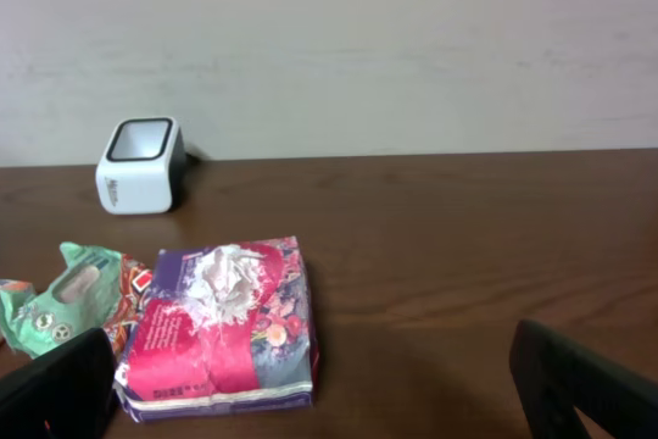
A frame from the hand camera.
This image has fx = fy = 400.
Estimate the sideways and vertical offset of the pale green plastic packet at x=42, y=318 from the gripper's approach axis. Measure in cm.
It's 19.2 cm left and 11.3 cm down in the gripper's frame.
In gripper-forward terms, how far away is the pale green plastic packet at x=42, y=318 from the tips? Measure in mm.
About 155 mm, forward only.
